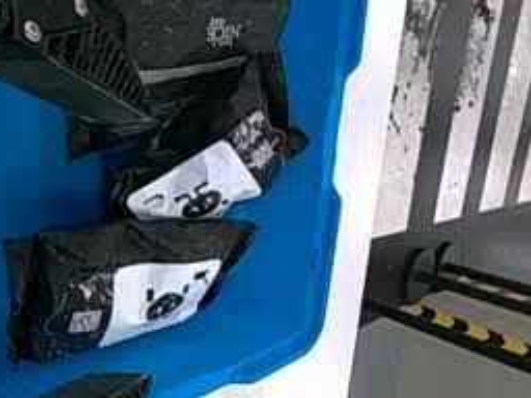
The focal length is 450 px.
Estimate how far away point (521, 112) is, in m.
3.286
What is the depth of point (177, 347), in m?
0.282
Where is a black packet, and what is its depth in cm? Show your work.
Pixel: (117, 278)
Edge pixels: (12, 301), (228, 271)
Size in pixels = sqrt((228 - 12)^2 + (301 - 271)^2) = 218 px
True size ≈ 11.5 cm
Depth = focal length * true size / size in pixels = 450 * 11.5 / 218 = 23.7 cm
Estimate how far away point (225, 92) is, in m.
0.237
